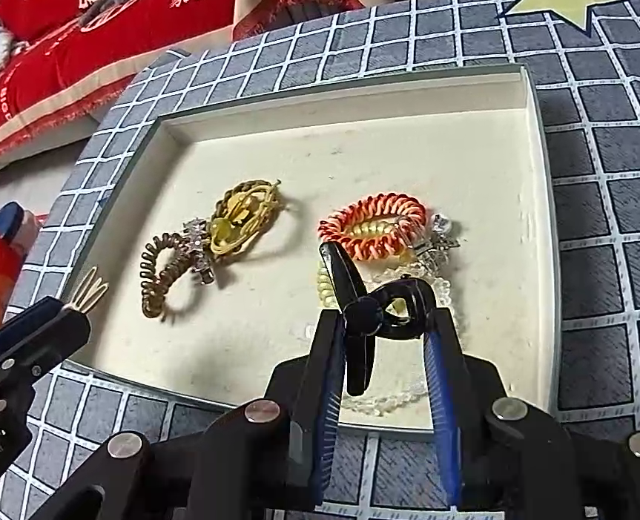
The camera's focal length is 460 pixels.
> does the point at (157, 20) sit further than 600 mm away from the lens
Yes
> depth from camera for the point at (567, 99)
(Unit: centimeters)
25.3 cm
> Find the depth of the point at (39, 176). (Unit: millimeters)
1608 mm
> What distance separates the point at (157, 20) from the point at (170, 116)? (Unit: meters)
0.862 m
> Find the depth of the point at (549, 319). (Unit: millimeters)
170 mm
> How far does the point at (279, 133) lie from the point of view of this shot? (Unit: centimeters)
33.3 cm
